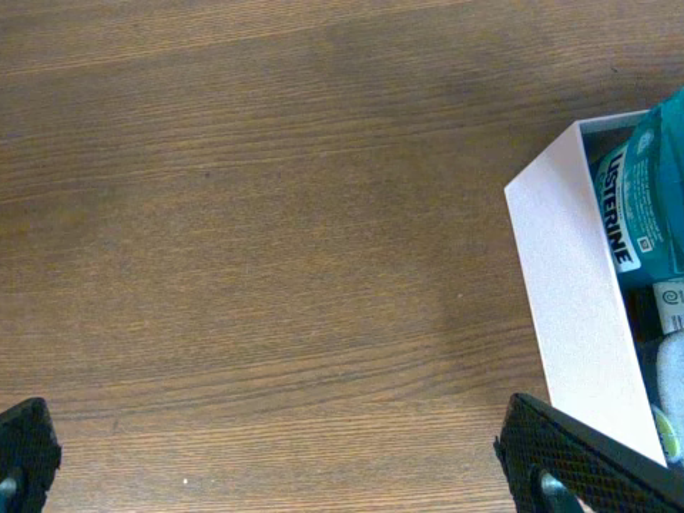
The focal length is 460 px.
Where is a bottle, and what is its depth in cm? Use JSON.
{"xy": [666, 178], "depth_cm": 18.0}
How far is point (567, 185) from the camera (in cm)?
23.3
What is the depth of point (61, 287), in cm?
33.3
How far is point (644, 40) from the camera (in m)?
0.322
